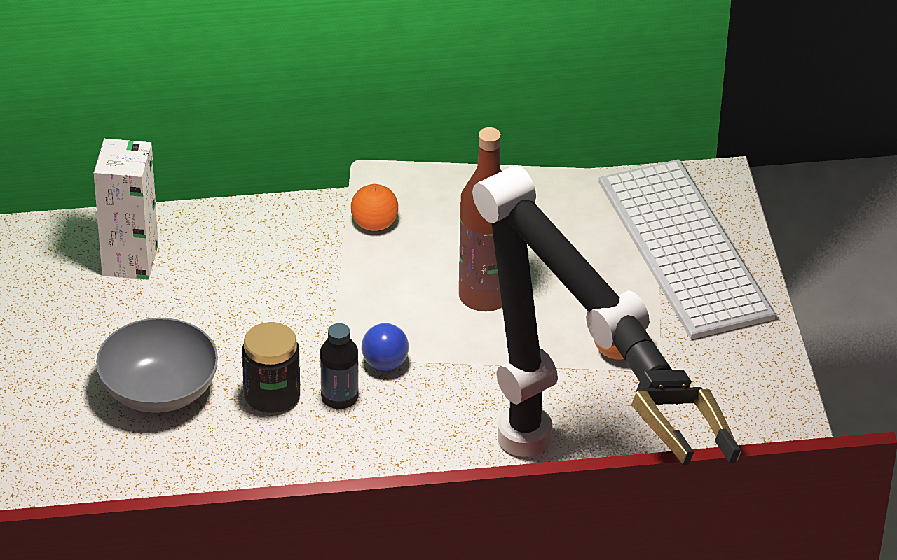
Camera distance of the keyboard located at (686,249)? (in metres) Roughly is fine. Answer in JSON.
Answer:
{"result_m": 4.6}
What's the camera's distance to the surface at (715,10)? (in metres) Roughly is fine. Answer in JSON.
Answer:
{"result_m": 4.9}
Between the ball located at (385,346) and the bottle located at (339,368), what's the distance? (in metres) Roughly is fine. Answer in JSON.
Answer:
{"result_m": 0.1}
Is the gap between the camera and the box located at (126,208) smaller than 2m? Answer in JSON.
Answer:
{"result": false}
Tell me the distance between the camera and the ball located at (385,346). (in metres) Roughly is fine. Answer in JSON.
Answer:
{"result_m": 4.4}
